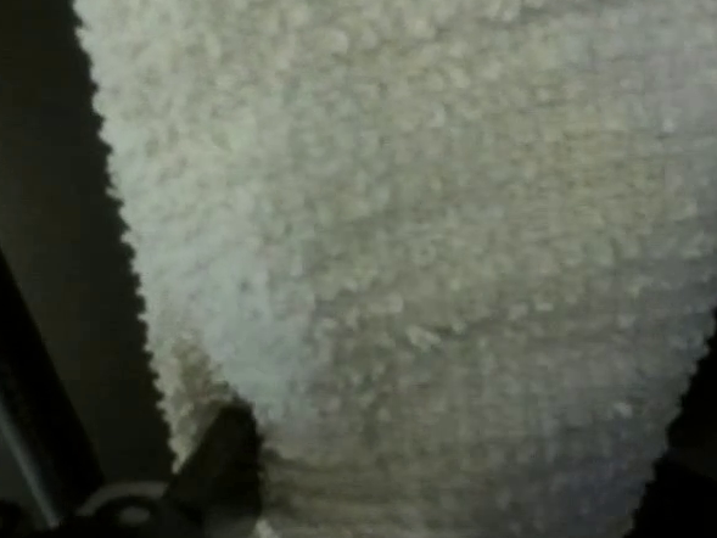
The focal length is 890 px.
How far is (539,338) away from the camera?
0.132 meters

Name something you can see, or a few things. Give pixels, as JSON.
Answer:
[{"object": "cloth", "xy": [419, 179]}]

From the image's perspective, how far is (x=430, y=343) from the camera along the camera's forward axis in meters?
0.131

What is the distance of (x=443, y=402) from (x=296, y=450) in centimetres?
2.4

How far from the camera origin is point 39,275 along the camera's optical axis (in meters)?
0.155

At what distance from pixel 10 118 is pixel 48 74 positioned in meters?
0.010

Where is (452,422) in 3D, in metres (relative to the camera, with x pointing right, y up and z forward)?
(0.014, -0.023, 0.134)

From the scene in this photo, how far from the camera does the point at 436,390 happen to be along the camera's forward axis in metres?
0.133

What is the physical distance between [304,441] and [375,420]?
1.2 centimetres

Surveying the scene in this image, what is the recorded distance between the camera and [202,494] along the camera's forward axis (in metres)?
0.116

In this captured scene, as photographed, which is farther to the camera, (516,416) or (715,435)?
(715,435)

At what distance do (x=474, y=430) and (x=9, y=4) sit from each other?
3.97 inches

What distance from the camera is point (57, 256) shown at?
0.154 meters

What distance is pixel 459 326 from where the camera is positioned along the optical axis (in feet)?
0.428

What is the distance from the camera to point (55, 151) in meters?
0.149

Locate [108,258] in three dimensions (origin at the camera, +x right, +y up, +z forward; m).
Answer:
(-0.044, 0.002, 0.154)
